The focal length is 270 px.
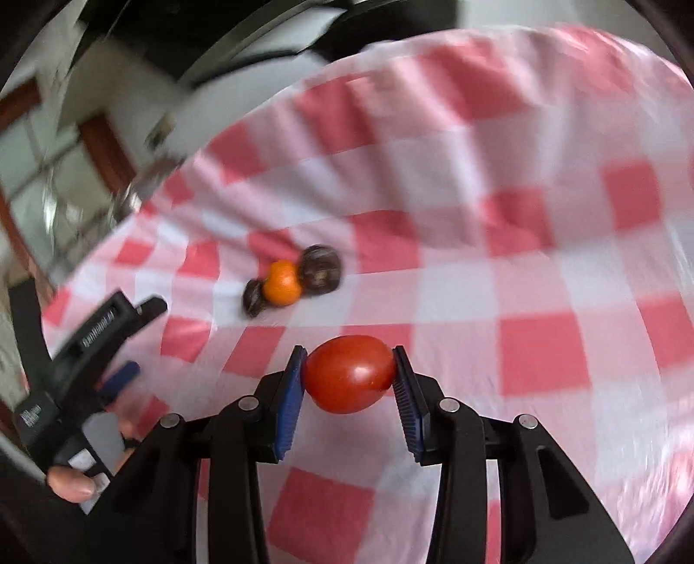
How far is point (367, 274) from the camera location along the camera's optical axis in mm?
228

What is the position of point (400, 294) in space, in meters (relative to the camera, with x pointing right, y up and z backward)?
(0.039, -0.005, -0.196)

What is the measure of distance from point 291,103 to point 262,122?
3.0cm

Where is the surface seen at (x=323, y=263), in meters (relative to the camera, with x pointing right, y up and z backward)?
(-0.020, 0.019, -0.217)

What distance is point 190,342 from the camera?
0.256m

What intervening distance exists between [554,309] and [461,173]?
105mm

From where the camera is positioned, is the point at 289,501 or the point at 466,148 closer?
the point at 289,501

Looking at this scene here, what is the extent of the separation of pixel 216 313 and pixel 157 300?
0.335 ft

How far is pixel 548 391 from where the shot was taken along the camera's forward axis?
98mm

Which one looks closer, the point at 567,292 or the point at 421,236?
the point at 567,292

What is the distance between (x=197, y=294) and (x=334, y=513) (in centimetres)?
25.8

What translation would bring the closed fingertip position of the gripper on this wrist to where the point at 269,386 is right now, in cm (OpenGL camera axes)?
(-3.0, 0.1, 4.0)

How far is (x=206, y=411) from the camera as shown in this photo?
179 mm

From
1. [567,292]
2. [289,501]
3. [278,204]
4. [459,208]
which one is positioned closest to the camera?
[289,501]

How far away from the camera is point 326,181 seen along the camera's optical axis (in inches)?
7.64

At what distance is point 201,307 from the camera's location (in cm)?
26.6

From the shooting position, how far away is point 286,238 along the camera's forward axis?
0.240 meters

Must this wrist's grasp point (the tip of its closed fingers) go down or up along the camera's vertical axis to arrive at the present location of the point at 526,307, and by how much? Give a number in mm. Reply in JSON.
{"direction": "up", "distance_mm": 24}

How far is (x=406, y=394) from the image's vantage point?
8.6 cm

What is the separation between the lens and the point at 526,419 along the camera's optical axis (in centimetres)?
6.2

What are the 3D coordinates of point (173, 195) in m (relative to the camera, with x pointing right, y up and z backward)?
(-0.208, 0.110, -0.255)

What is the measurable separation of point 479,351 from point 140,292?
34.2 centimetres

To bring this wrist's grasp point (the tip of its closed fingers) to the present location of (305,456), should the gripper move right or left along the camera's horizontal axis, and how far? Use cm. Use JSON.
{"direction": "left", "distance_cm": 2.5}

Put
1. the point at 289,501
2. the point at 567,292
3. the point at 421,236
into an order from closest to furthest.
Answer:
the point at 289,501 → the point at 567,292 → the point at 421,236

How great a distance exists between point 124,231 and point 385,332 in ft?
1.252

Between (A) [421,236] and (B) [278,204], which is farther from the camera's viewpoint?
(B) [278,204]

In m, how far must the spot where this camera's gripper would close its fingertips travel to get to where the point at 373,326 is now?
0.057
